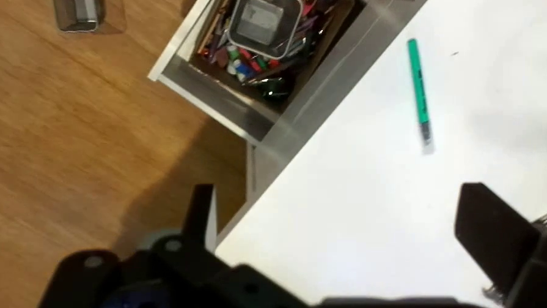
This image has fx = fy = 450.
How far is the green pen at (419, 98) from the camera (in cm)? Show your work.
True size ≈ 12.6 cm
Edges: (411, 39), (427, 145)
Size in the image = √((427 − 411)² + (145 − 39)²) = 107 px
Distance from the camera = focal length × true size ÷ size in the image = 450 × 12.6 ÷ 107 = 53.0 cm
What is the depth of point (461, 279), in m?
0.599
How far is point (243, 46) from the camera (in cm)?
73.6
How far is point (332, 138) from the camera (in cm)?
52.7
